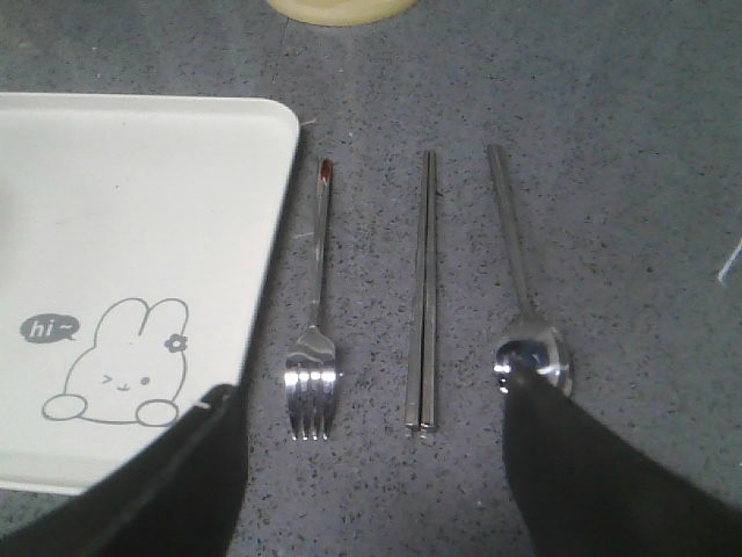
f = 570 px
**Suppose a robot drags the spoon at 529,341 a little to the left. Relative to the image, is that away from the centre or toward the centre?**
Toward the centre

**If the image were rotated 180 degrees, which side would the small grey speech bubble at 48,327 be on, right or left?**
Right

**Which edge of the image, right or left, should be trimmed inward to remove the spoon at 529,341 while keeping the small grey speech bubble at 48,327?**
Right

